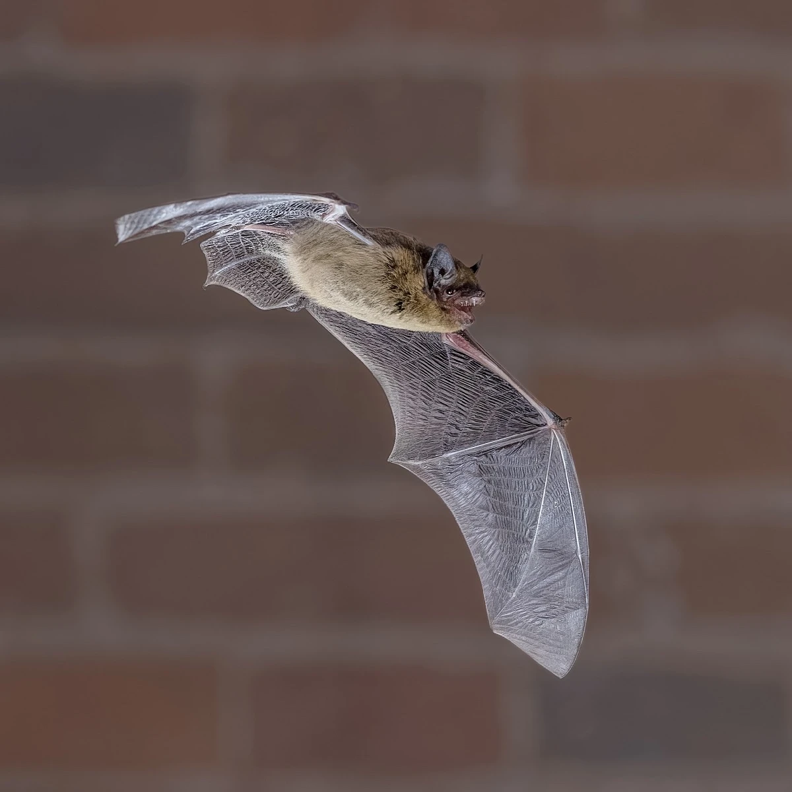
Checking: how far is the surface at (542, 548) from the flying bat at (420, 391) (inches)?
1.9 in

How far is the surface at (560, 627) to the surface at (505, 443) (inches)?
2.3 in

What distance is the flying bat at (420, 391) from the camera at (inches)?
14.5 in

